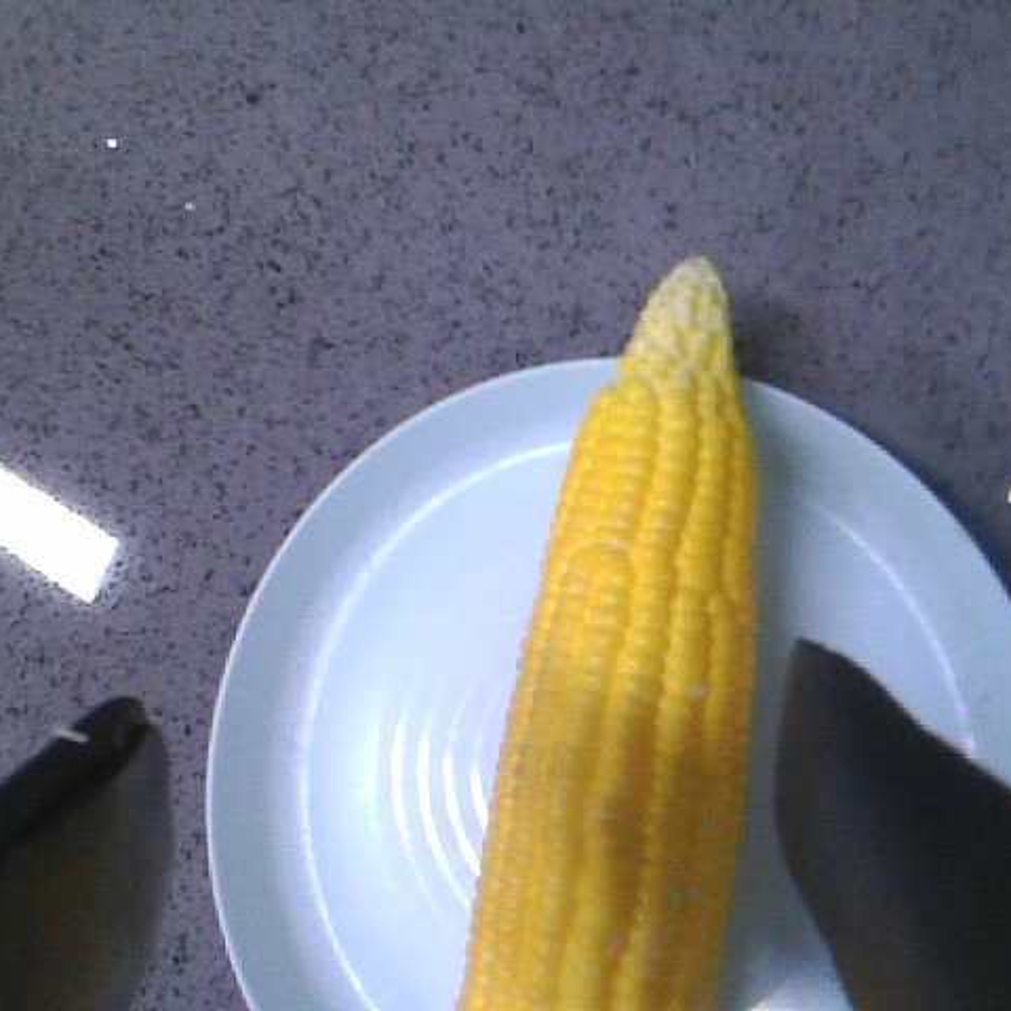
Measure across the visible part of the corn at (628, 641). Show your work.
True span ≈ 4.2 cm
Opposite edges: (532, 627), (753, 659)
Span in the image = √((753 − 532)² + (659 − 627)²) = 223 px
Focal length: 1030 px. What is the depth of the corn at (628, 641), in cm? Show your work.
Depth = focal length × true span ÷ span in the image = 1030 × 4.2 ÷ 223 = 19.4 cm
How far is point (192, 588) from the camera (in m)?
0.29
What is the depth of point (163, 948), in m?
0.26
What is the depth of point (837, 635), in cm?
22.2
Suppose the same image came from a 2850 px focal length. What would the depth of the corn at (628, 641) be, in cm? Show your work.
Depth = focal length × true span ÷ span in the image = 2850 × 4.2 ÷ 223 = 53.7 cm
